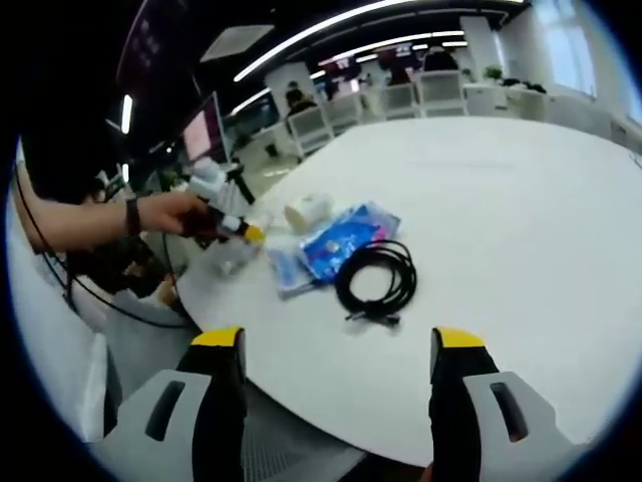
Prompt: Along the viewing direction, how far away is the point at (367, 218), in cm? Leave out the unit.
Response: 33.5

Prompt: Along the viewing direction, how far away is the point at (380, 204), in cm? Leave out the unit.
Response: 41.6

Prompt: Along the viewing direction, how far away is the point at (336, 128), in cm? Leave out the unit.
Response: 282.2

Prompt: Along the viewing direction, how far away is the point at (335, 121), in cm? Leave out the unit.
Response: 277.5

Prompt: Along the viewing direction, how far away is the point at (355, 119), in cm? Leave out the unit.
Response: 280.3

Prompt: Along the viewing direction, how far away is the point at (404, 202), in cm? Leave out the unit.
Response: 39.2

